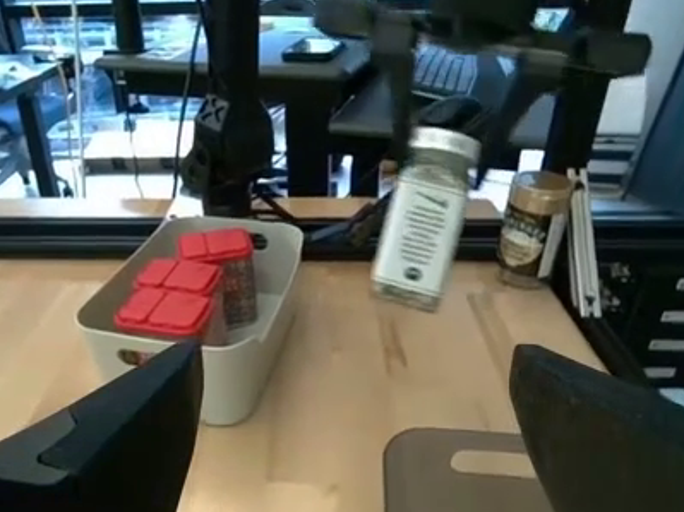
depth reading for pixel (151, 341) ... 14.6 inches
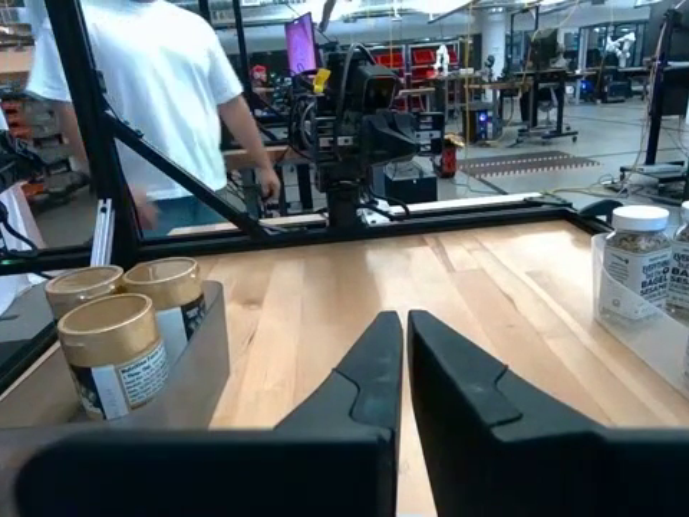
depth reading for pixel (293, 264) ... 27.3 inches
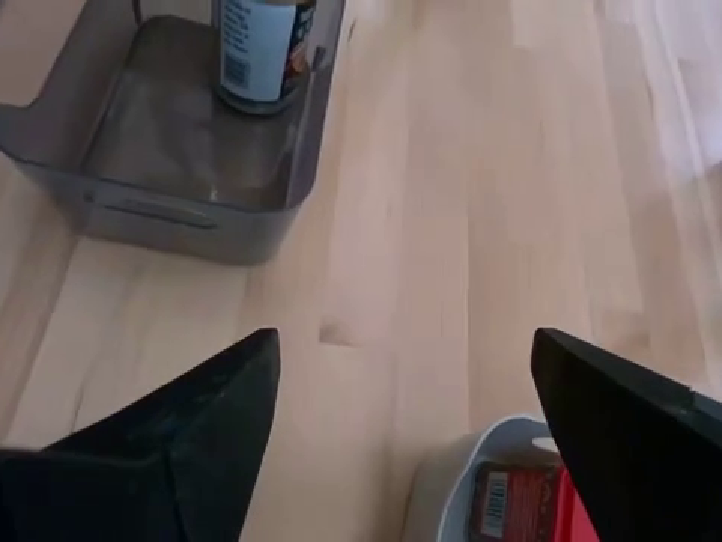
depth reading for pixel (617, 509) ... 3.2 inches
